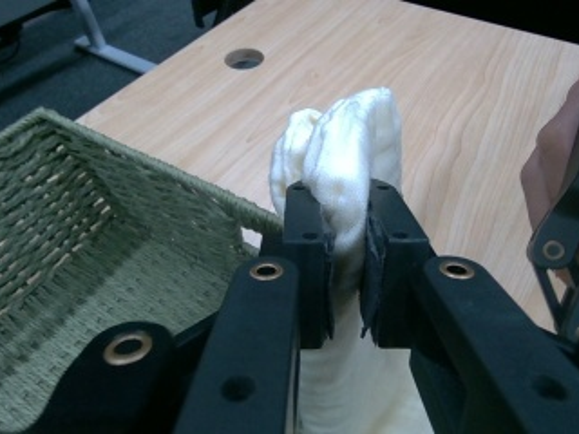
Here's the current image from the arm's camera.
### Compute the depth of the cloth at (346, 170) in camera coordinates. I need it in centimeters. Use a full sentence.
The depth of the cloth at (346, 170) is 10.0 cm.

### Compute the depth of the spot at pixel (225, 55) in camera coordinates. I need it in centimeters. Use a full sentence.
The depth of the spot at pixel (225, 55) is 50.8 cm.

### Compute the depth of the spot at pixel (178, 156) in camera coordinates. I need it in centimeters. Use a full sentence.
The depth of the spot at pixel (178, 156) is 39.5 cm.

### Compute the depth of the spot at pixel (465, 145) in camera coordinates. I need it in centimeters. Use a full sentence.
The depth of the spot at pixel (465, 145) is 38.7 cm.

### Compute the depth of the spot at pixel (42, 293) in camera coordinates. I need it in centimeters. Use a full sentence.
The depth of the spot at pixel (42, 293) is 30.1 cm.

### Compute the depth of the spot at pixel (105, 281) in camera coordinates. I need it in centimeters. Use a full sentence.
The depth of the spot at pixel (105, 281) is 30.6 cm.

